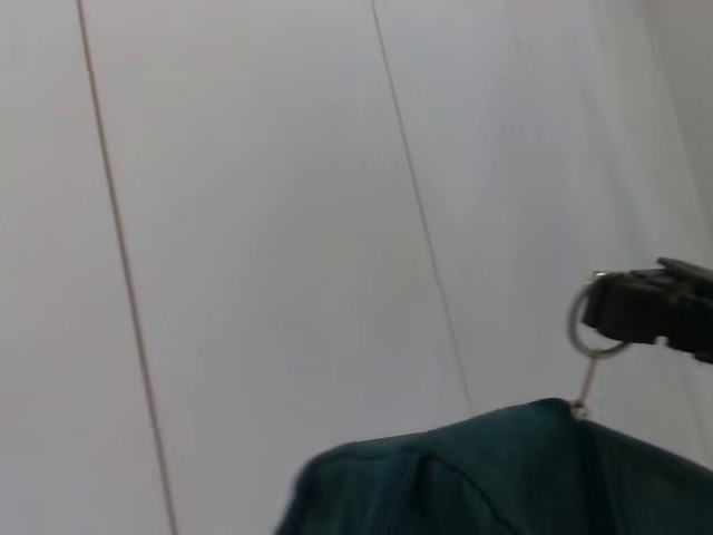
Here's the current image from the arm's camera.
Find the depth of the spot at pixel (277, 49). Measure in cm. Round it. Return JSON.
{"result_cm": 66}
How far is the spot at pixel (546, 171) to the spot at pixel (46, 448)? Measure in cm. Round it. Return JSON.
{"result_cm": 79}
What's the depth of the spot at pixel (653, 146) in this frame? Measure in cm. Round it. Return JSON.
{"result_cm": 137}
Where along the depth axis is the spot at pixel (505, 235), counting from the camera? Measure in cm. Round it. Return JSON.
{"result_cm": 87}
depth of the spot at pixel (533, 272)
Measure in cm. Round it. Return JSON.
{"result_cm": 89}
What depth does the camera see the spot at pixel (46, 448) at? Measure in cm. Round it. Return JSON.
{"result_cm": 41}
